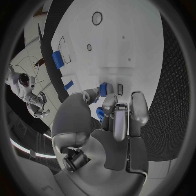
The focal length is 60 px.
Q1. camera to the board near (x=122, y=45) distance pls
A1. 0.069 m.

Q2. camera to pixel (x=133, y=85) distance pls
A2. 0.099 m.

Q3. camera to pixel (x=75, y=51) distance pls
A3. 0.135 m.

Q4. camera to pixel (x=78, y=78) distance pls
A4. 0.196 m.

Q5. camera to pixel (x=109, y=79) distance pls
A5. 0.122 m.

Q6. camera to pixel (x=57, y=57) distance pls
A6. 0.161 m.

